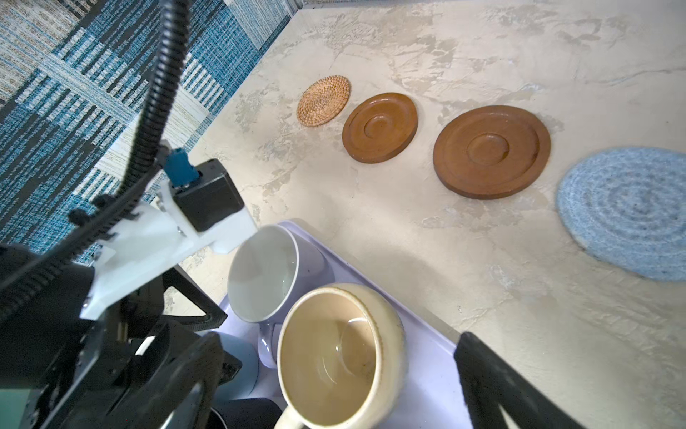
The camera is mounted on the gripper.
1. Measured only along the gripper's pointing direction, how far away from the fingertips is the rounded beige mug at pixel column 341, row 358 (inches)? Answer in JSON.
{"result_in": 3.6}
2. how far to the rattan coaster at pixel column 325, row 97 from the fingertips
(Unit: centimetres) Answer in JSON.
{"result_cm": 41.5}
